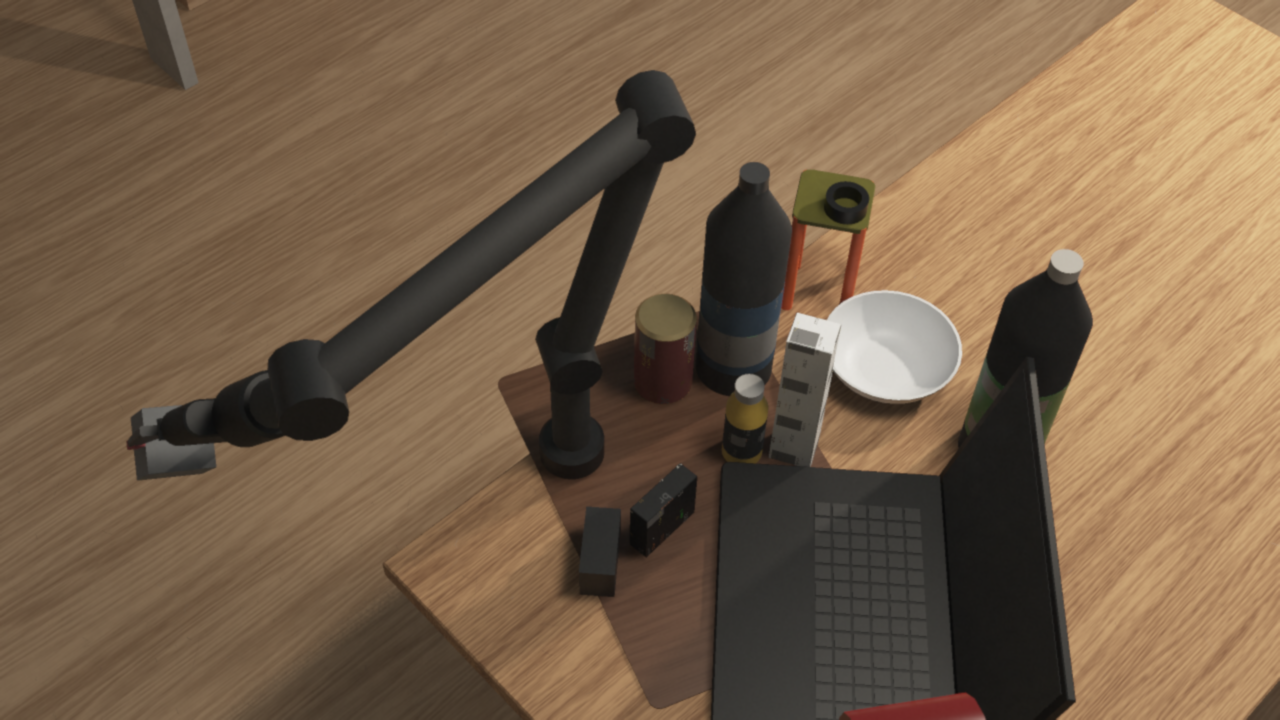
Please report the distance between the lens and the bowl at 894,346.
a: 2.7 ft
b: 1.8 ft
c: 5.6 ft
d: 3.9 ft
c
Please report the distance between the lens and the block at 600,551.
a: 1.5 ft
b: 4.9 ft
c: 2.7 ft
b
Please report the distance between the lens and the box at 662,510.
a: 4.9 ft
b: 19.1 ft
c: 37.9 ft
d: 9.7 ft
a
Please report the distance between the lens and the bottle at 745,421.
a: 3.0 ft
b: 5.0 ft
b
Please report the distance between the lens and the spot at 724,181.
a: 9.0 ft
b: 17.0 ft
a
Please report the distance between the lens and the spot at 980,614.
a: 4.6 ft
b: 1.1 ft
c: 2.2 ft
a
Say whether the spot at 1209,196 is located less than 4 ft from the camera that shot this.
a: Yes
b: No
b
Depth of the spot at 34,192 minus depth of the spot at 877,405?
a: 1.8 ft
b: 3.4 ft
b
